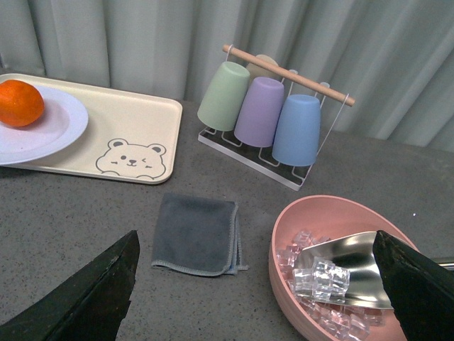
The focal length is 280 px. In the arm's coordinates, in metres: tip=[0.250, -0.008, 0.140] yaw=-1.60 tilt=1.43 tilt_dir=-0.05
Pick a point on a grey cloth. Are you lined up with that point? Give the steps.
Grey cloth: at (196, 241)
Going straight down, the gripper lands: below the picture
Error right in the picture ≈ -0.002 m
Error up in the picture ≈ 0.192 m
Picture right, in the arm's axes = (cos(yaw), sin(yaw)) = (cos(-1.60), sin(-1.60)) = (-0.029, -1.000)
Picture up, in the arm's axes = (-sin(yaw), cos(yaw)) = (1.000, -0.029)
Move = error right × picture right + error up × picture up = -0.002 × (-0.029, -1.000) + 0.192 × (1.000, -0.029) = (0.192, -0.004) m
New position = tip + move = (0.250, -0.008) + (0.192, -0.004) = (0.442, -0.012) m
Length of the move = √(0.192² + (-0.004)²) = 0.192 m
Lined up (within 0.02 m)? 0.192 ≥ 0.02, so no
